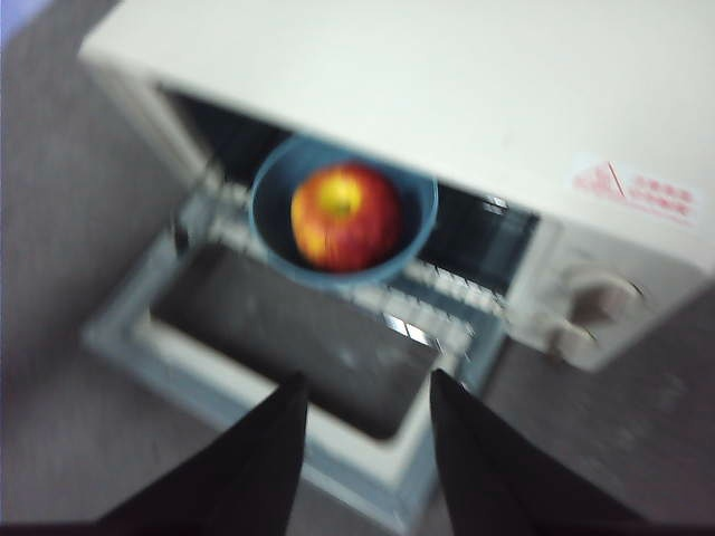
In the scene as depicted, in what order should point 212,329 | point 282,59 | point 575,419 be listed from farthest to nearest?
1. point 212,329
2. point 575,419
3. point 282,59

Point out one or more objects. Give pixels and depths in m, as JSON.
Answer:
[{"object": "bowl", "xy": [270, 213], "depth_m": 0.331}, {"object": "oven", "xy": [447, 91], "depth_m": 0.251}]

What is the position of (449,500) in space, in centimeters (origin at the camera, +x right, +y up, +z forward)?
(1.7, -4.8, 10.5)

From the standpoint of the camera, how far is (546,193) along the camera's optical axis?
0.22m

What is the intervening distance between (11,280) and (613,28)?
1.712 ft

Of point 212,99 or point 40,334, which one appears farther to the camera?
point 40,334

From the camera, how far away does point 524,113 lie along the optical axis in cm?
24.1

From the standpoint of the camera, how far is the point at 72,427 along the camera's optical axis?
1.336 ft

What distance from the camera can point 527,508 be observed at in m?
0.07

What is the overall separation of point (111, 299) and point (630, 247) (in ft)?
1.37

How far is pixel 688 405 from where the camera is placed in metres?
0.37

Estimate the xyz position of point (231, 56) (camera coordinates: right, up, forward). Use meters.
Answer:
(-0.074, 0.115, 0.277)

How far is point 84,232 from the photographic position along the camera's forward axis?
0.49 m

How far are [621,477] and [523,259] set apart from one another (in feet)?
0.65

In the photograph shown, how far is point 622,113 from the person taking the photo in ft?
0.77

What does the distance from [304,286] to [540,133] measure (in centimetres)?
25.9

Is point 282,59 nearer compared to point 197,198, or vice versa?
point 282,59

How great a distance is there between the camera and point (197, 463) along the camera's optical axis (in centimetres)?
8.0
